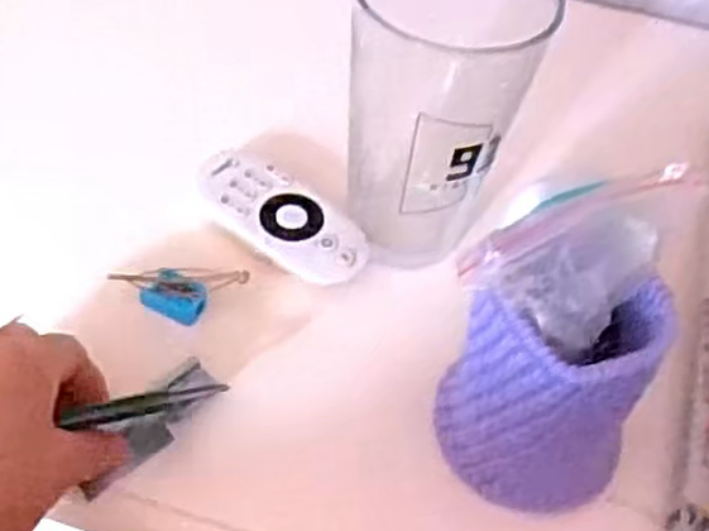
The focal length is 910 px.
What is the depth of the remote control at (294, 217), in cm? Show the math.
Opposite edges: (203, 166), (361, 270)
Real size parallel to the image plane ≈ 9.8 cm
Size in the image = sqrt((361 - 203)^2 + (270 - 166)^2) = 189 px
Distance = focal length * real size / size in the image = 910 * 9.8 / 189 = 47.2 cm
